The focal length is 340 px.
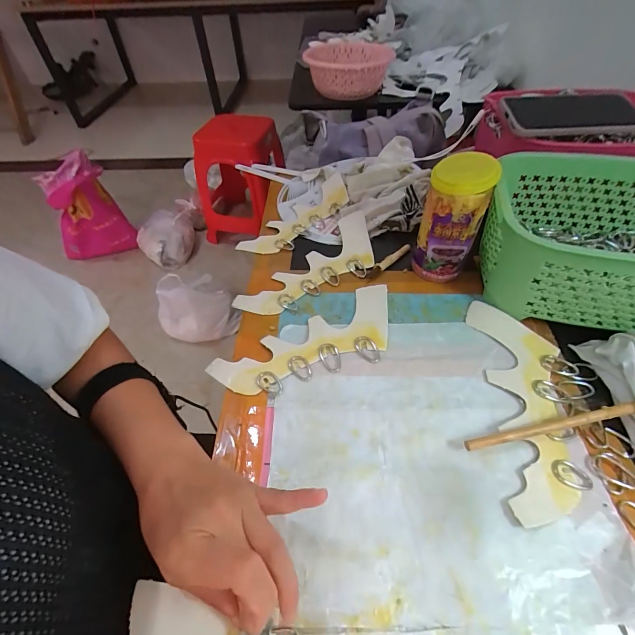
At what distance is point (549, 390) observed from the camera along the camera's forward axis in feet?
1.076

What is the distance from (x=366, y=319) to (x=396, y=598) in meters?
0.248

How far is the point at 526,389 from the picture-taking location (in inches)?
12.86

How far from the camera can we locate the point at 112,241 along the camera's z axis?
1645mm

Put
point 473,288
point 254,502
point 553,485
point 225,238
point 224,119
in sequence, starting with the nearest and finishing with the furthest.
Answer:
point 254,502 → point 553,485 → point 473,288 → point 224,119 → point 225,238

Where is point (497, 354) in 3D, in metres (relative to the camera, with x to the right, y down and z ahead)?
(0.190, 0.040, 0.359)

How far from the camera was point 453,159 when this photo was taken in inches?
14.10

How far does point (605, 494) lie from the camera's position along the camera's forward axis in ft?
0.890

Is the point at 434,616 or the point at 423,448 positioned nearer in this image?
the point at 434,616

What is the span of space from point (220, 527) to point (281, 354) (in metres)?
0.181

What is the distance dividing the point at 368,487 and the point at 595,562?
0.165 m

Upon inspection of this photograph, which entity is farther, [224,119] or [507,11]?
[224,119]

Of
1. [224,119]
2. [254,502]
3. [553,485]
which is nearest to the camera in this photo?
[254,502]

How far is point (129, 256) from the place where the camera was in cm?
165.9

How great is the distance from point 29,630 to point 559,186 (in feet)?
1.967

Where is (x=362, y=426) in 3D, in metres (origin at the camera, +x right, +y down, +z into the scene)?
(0.041, 0.100, 0.311)

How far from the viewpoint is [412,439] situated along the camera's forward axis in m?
0.301

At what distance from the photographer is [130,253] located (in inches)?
65.28

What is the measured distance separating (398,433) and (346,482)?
0.210 ft

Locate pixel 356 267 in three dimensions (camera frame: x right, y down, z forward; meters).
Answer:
(0.053, -0.067, 0.454)

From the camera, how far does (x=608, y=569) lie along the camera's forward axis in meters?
0.239

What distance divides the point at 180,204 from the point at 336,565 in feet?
5.881

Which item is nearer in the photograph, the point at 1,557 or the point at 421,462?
the point at 1,557
